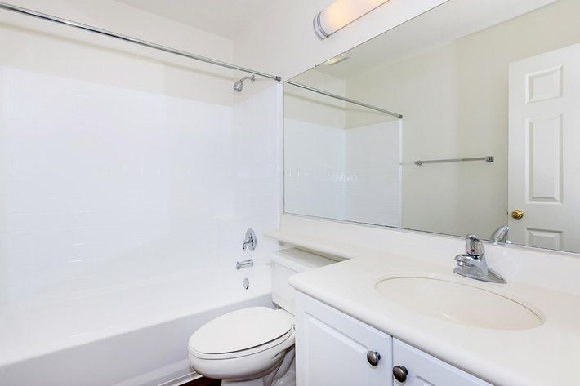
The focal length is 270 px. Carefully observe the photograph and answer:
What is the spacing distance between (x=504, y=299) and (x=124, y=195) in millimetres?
2227

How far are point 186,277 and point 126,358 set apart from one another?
2.87ft

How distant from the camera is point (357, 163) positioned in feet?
5.21

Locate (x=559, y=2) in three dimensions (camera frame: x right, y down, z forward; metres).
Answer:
(0.81, -0.58, 0.83)

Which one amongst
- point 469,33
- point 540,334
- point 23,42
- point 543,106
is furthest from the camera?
point 23,42

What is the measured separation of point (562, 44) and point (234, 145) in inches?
83.2

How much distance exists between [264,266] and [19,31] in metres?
2.14

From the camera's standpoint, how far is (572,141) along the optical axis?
81 centimetres

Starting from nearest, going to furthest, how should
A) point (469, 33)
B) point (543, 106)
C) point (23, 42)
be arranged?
point (543, 106) < point (469, 33) < point (23, 42)

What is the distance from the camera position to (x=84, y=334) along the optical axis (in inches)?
50.8

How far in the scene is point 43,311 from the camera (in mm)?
1675

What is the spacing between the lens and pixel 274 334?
48.5 inches

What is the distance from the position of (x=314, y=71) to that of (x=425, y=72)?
666 mm

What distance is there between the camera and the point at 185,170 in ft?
7.45

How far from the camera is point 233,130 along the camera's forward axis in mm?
2496

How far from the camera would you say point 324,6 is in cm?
154

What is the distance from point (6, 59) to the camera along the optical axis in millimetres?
1640

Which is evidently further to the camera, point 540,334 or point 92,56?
point 92,56

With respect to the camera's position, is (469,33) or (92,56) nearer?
(469,33)

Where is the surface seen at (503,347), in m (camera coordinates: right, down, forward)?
(0.39, 0.28, 0.51)

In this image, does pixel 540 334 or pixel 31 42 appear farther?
pixel 31 42

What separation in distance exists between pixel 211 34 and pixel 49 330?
2421mm

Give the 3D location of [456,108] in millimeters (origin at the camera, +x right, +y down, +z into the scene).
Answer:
(676, -342, 1117)
